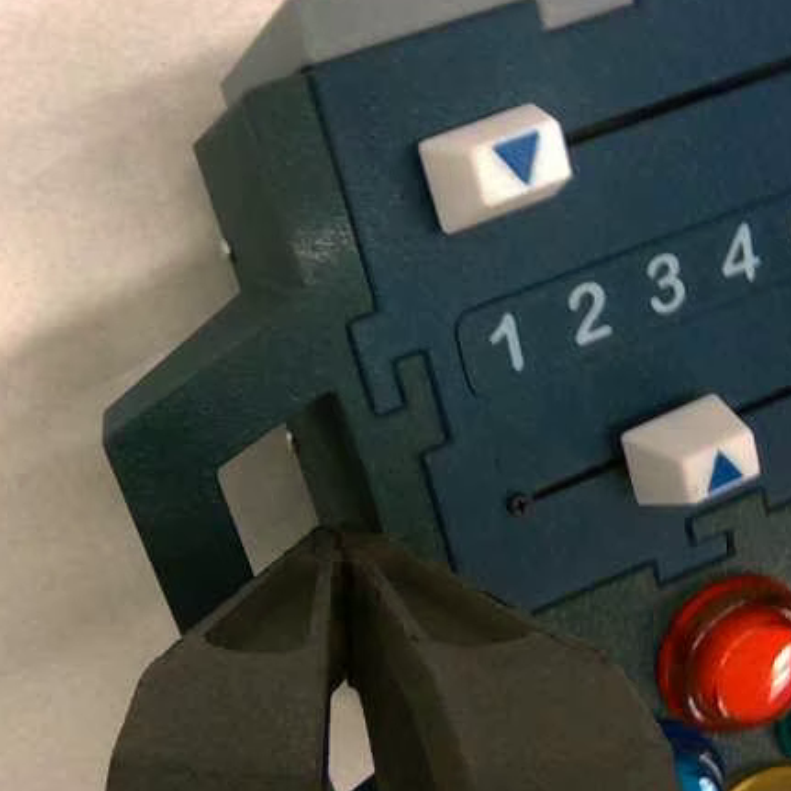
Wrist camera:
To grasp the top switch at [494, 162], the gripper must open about 1.3 centimeters.
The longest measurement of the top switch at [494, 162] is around 2.0 centimeters.
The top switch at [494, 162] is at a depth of 11.1 centimeters.
